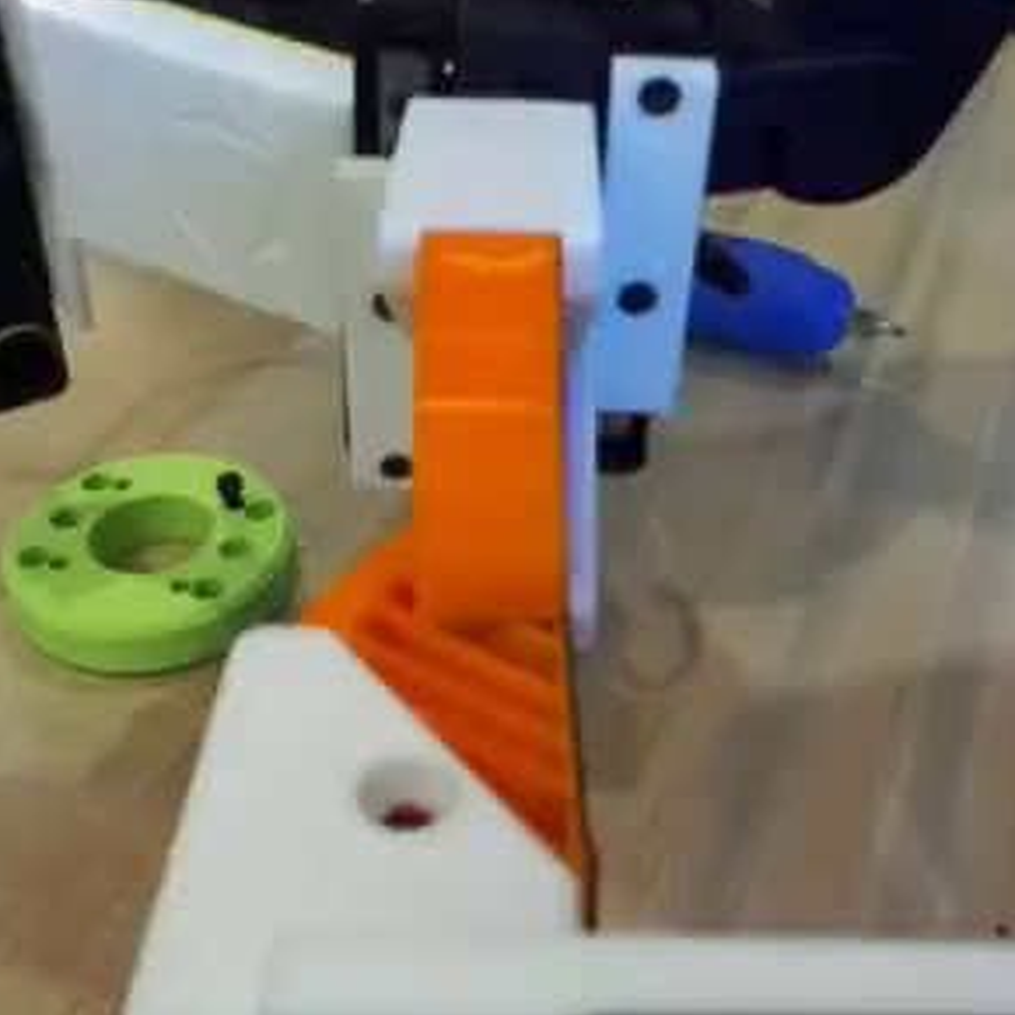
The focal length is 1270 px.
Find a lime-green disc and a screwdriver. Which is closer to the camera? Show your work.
Lime-green disc: at (148, 558), depth ≈ 42.2 cm
Screwdriver: at (775, 292), depth ≈ 51.3 cm
Depths: 42.2 < 51.3
Answer: lime-green disc
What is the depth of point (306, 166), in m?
0.254
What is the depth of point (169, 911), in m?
0.121
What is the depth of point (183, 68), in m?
0.256
